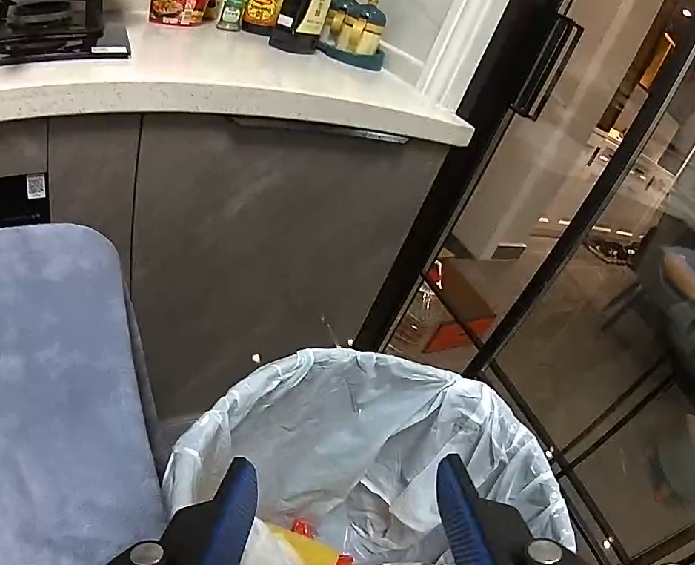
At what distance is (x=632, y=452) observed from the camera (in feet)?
1.896

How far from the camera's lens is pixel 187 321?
2.489 ft

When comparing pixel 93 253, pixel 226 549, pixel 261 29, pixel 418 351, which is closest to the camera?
pixel 226 549

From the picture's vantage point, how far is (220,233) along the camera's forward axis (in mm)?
671

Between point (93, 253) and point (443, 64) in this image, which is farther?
point (443, 64)

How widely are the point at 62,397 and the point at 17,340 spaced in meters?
0.056

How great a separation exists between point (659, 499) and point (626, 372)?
214mm

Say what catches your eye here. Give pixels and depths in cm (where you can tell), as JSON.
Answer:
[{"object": "kitchen counter", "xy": [119, 95], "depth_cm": 44.5}, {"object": "pale plastic liner", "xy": [387, 375], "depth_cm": 31.6}, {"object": "black-framed glass door", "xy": [639, 235]}]

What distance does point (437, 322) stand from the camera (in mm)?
1080

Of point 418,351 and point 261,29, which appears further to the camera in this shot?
point 418,351

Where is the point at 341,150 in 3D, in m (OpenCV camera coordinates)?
(-0.008, -0.200, 0.672)

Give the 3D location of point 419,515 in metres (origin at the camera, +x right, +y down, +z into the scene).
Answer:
(0.063, 0.198, 0.352)

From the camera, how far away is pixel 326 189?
71.0cm

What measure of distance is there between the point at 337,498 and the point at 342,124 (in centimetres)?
48.4

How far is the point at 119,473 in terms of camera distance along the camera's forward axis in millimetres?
195

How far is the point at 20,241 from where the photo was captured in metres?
0.293

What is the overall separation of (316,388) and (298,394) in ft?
0.045

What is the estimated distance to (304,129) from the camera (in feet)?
2.005
